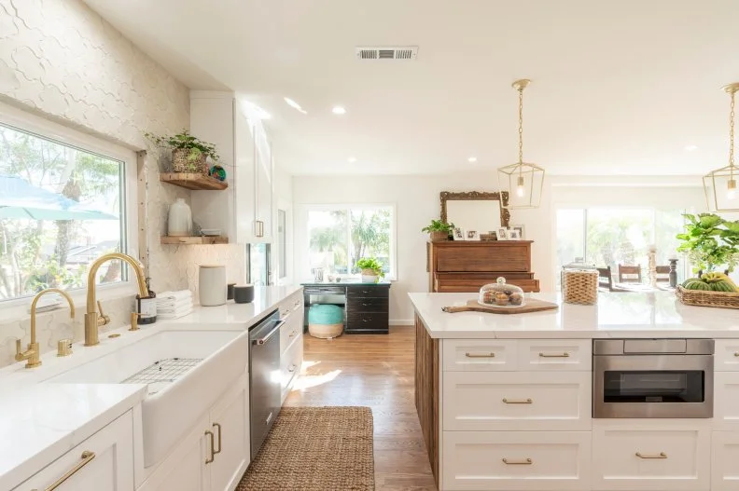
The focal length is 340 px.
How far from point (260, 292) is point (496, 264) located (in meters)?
3.16

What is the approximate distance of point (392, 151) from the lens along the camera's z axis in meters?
4.16

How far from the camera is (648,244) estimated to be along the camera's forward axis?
595 cm

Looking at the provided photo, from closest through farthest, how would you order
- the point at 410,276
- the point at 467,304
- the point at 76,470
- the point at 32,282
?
1. the point at 76,470
2. the point at 32,282
3. the point at 467,304
4. the point at 410,276

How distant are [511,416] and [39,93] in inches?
97.4

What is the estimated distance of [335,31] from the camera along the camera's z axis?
6.04 feet

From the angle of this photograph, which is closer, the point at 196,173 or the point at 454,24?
the point at 454,24

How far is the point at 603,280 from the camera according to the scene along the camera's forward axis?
519cm

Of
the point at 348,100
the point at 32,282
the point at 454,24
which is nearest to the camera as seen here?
the point at 32,282

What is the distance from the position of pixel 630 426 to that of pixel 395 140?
305 centimetres

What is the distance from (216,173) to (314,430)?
1.94 m

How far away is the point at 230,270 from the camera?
297 cm

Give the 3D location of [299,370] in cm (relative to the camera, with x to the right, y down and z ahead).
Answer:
(-65, 115, 316)

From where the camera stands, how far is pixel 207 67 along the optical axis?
220 cm

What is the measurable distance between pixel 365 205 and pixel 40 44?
4.31 metres

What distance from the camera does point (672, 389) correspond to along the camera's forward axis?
1.66 metres

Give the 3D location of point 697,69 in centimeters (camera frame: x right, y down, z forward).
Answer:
(214, -115, 224)

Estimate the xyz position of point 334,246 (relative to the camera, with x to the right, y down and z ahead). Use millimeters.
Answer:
(-571, 15, 5605)

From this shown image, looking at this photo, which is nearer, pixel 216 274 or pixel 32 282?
pixel 32 282

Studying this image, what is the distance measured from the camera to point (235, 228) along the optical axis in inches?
99.3

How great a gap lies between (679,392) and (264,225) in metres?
2.94

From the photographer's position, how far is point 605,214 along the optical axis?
6.03 m

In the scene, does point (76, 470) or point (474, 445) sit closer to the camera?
point (76, 470)
